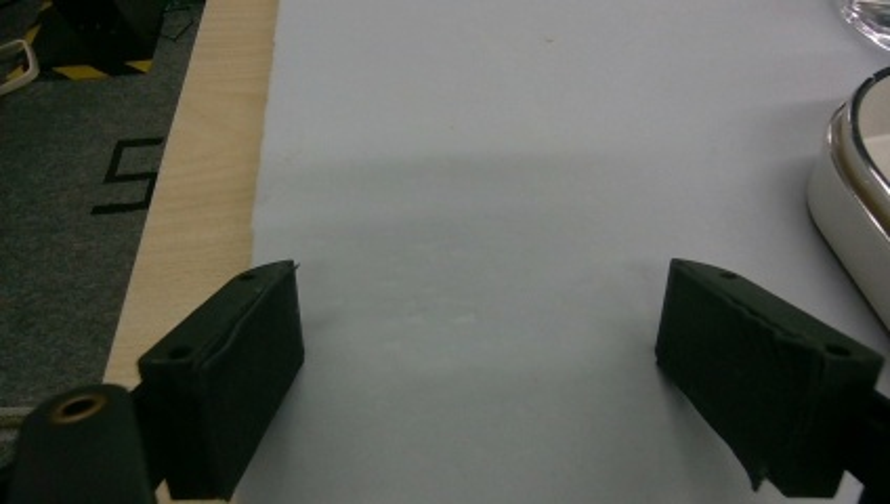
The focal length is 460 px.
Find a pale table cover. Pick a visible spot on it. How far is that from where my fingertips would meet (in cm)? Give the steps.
Where the fingertips would meet: pixel (483, 282), depth ≈ 11.4 cm
Pale table cover: pixel (473, 127), depth ≈ 13.7 cm
Ahead = object depth - fingertip depth = 13.7 - 11.4 = 2.3 cm
Right of the fingertips ≈ -0.1 cm
Down from the fingertips ≈ -4.5 cm
Straight-line distance = √(ahead² + right² + down²) = √(2.3² + (-0.1)² + (-4.5)²) = 5.1 cm
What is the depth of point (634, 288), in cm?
11.1
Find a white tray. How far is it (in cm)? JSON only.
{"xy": [851, 198], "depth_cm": 10.0}
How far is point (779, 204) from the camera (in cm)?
12.2
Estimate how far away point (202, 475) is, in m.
0.06
